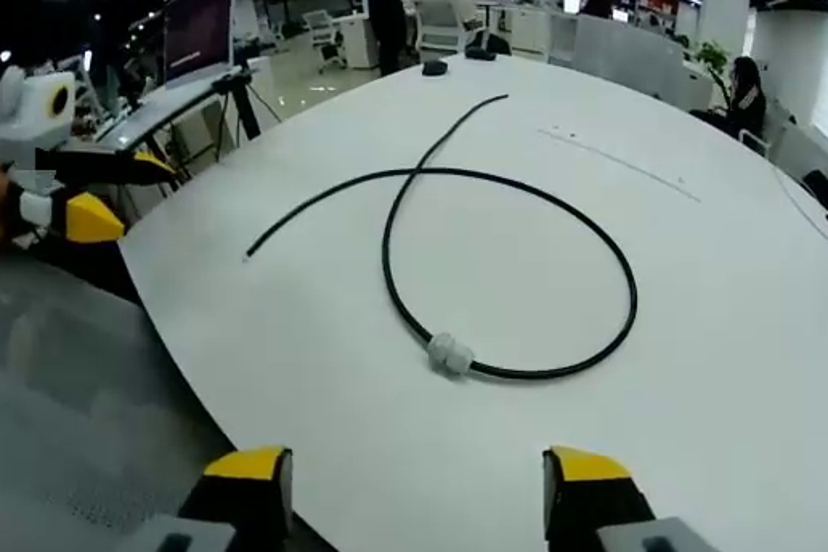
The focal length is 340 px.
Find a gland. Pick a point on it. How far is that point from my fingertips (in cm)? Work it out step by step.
Where the fingertips would meet: pixel (432, 457), depth ≈ 12.5 cm
Gland: pixel (450, 352), depth ≈ 23.0 cm
Ahead = object depth - fingertip depth = 23.0 - 12.5 = 10.5 cm
Right of the fingertips ≈ 1.5 cm
Down from the fingertips ≈ -2.8 cm
Total distance = √(ahead² + right² + down²) = √(10.5² + 1.5² + (-2.8)²) = 11.0 cm
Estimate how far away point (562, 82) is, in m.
0.686
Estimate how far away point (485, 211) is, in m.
0.347
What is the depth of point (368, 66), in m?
3.295
